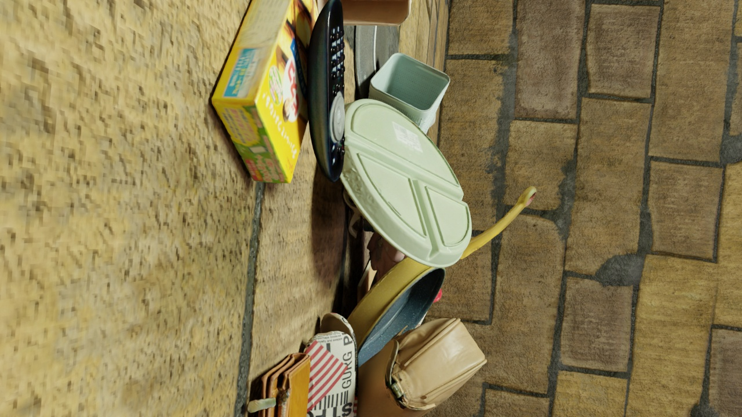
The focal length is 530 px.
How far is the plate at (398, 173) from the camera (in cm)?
62.6
